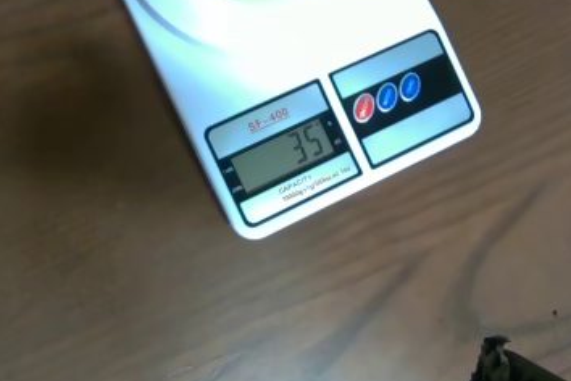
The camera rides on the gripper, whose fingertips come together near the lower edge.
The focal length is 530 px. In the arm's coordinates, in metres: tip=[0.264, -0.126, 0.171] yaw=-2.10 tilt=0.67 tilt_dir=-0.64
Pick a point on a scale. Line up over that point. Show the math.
Scale: pixel (194, 33)
Going straight down, the gripper lands at: (200, 328)
Error right in the image: about -0.006 m
Error up in the image: about 0.146 m
Image right, in the arm's axes = (cos(yaw), sin(yaw)) = (cos(-2.10), sin(-2.10)) = (-0.505, -0.863)
Image up, in the arm's axes = (-sin(yaw), cos(yaw)) = (0.863, -0.505)
Move = error right * image right + error up * image up = -0.006 * (-0.505, -0.863) + 0.146 * (0.863, -0.505) = (0.129, -0.069) m
Target = tip + move = (0.264, -0.126) + (0.129, -0.069) = (0.393, -0.195) m
Length of the move = sqrt(0.129^2 + (-0.069)^2) = 0.146 m
Already lined up (within 0.02 m)? 0.146 >= 0.02, so no
